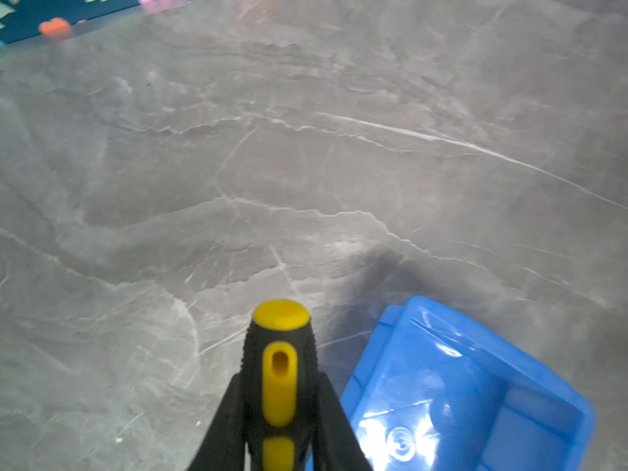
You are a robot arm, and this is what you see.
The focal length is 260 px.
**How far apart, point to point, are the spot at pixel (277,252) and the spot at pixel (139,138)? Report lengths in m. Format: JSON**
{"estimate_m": 0.18}

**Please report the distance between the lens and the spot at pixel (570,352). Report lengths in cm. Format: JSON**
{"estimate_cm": 26}

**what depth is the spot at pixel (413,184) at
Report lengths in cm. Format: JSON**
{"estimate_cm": 28}

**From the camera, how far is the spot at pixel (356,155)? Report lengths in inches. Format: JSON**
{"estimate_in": 11}

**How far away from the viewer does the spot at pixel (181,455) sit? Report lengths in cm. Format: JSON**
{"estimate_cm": 21}

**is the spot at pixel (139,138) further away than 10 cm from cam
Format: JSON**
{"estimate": true}

